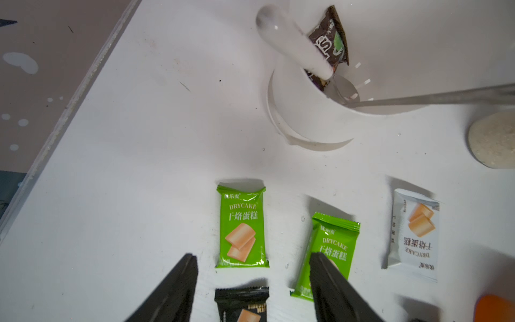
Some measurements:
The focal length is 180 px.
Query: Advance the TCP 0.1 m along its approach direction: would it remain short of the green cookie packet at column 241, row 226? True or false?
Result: false
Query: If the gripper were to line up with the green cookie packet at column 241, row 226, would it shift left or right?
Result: The answer is left.
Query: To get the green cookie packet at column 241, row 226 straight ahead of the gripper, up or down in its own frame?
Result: You'd move down.
